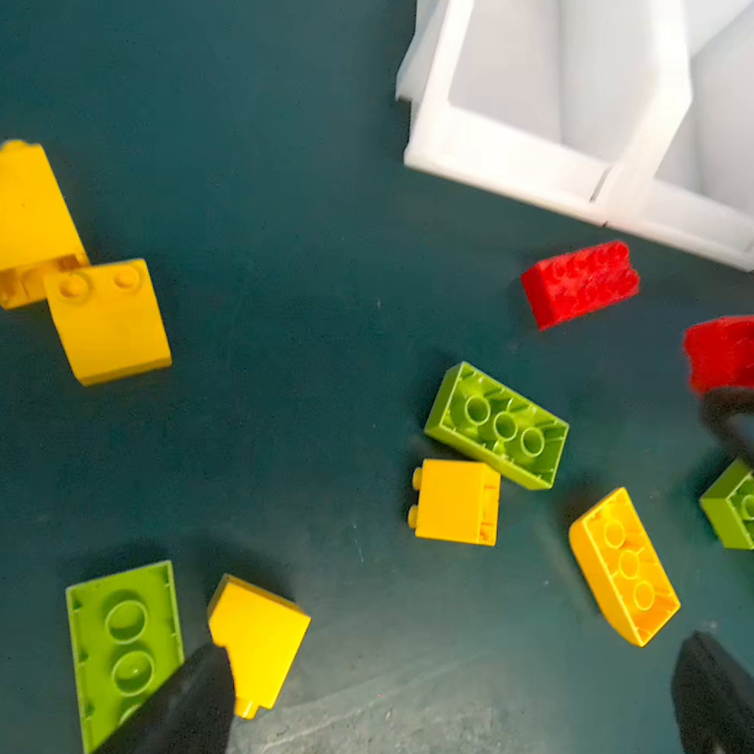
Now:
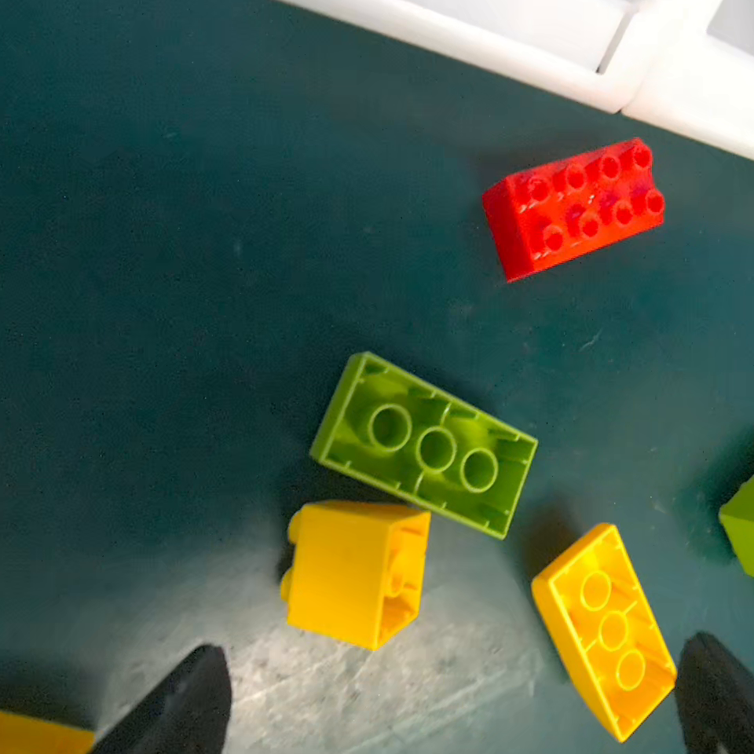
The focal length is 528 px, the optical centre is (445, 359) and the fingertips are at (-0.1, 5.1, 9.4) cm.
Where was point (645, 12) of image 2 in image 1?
[617, 168]
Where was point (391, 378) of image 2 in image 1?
[478, 378]
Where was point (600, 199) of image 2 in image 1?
[597, 276]
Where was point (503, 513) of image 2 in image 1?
[549, 471]
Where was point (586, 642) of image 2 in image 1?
[611, 570]
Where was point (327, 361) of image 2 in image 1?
[432, 374]
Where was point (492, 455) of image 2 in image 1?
[540, 433]
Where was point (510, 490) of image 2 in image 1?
[553, 457]
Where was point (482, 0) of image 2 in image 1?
[524, 164]
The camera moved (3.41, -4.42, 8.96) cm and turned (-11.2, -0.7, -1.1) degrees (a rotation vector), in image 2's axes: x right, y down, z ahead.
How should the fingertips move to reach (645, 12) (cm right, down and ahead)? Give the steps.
In image 1: (617, 168)
Lens distortion: small
Corrected for the turn = (617, 168) rotated by (11.2, 0.7, 1.1) degrees = (646, 43)
Disparity in y = 43 - 12 = 31 px
Pixels from centre = 43 - 359 = -316 px
Depth = (focal length · move down - pixels from centre · move ahead) / disparity = (528 · (-4.42) - (-316) · 8.96) / 31 = (-2333.76 - (-2831.36)) / 31 = 497.6 / 31 = 16.1 cm
Right of the camera ≈ 6.1 cm
Down from the camera ≈ -9.9 cm
Offset = (right, down, depth) - fingertips = (6.1, -9.9, 16.1) - (-0.1, 5.1, 9.4) = (6.2, -15.0, 6.7) cm
Between the fingers? no
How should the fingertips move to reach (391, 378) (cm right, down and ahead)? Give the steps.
In image 1: (478, 378)
Lens distortion: small
Corrected for the turn = (478, 378) rotated by (11.2, 0.7, 1.1) degrees = (486, 275)
Disparity in y = 275 - 378 = -103 px
Pixels from centre = 275 - 359 = -84 px
Depth = (focal length · move down - pixels from centre · move ahead) / disparity = (528 · (-4.42) - (-84) · 8.96) / (-103) = (-2333.76 - (-752.64)) / (-103) = -1581.12 / (-103) = 15.4 cm
Right of the camera = (x - centre x) · depth / focal length = (391 - 445) · 15.4 / 528 = -1.6 cm
Down from the camera = (y - centre y) · depth / focal length = (378 - 359) · 15.4 / 528 = 0.6 cm
Offset = (right, down, depth) - fingertips = (-1.6, 0.6, 15.4) - (-0.1, 5.1, 9.4) = (-1.5, -4.5, 6.0) cm
Between the fingers? no
